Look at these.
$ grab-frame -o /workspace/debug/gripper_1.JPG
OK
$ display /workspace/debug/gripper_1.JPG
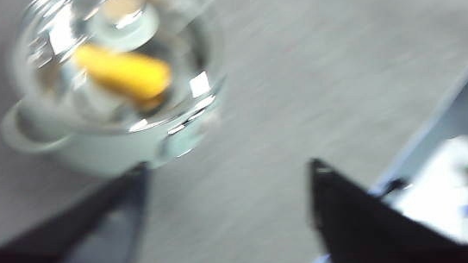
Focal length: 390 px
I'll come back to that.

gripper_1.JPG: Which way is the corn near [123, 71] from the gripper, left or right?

Left.

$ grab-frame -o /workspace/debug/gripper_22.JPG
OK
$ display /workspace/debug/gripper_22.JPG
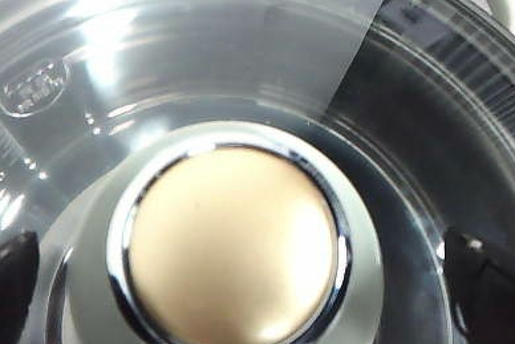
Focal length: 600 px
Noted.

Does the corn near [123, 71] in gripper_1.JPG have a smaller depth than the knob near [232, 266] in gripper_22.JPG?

No.

